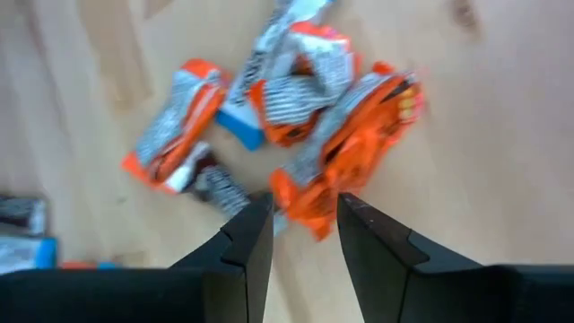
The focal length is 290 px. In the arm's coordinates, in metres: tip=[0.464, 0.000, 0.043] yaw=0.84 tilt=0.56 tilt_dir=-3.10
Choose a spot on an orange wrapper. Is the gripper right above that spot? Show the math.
Orange wrapper: at (345, 157)
Going straight down, the gripper lands at: (327, 203)
Offset right in the image ≈ 0.009 m
Offset up in the image ≈ 0.020 m
Image right, in the arm's axes = (cos(yaw), sin(yaw)) = (cos(0.84), sin(0.84)) = (0.667, 0.745)
Image up, in the arm's axes = (-sin(yaw), cos(yaw)) = (-0.745, 0.667)
Move = offset right × image right + offset up × image up = 0.009 × (0.667, 0.745) + 0.020 × (-0.745, 0.667) = (-0.009, 0.020) m
Target = tip + move = (0.464, 0.000) + (-0.009, 0.020) = (0.455, 0.020) m
Distance to move = √((-0.009)² + 0.020²) = 0.022 m
Lined up (within 0.02 m)? 0.022 ≥ 0.02, so no
